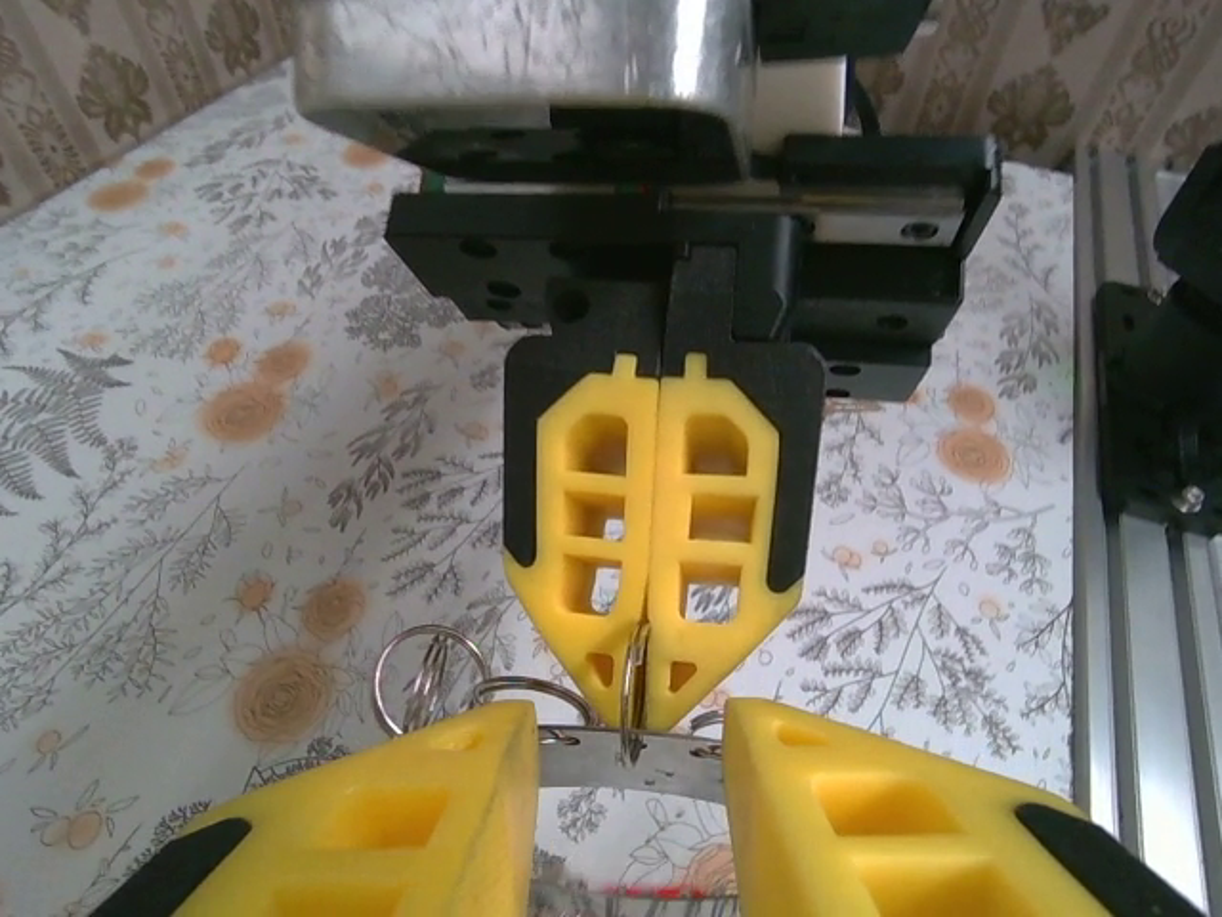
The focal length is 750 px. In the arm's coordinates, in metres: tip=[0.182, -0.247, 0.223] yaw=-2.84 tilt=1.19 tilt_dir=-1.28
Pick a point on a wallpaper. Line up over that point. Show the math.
Wallpaper: pixel (252, 482)
Where the gripper would land: below the image
Gap right in the image ≈ -0.186 m
Gap up in the image ≈ 0.209 m
Image right, in the arm's axes = (cos(yaw), sin(yaw)) = (cos(-2.84), sin(-2.84)) = (-0.955, -0.297)
Image up, in the arm's axes = (-sin(yaw), cos(yaw)) = (0.297, -0.955)
Move = gap right · image right + gap up · image up = -0.186 · (-0.955, -0.297) + 0.209 · (0.297, -0.955) = (0.240, -0.144) m
New position = tip + move = (0.182, -0.247) + (0.240, -0.144) = (0.422, -0.391) m
Distance to move = √(0.240² + (-0.144)²) = 0.280 m
Lined up to begin with (within 0.02 m)? 0.280 ≥ 0.02, so no
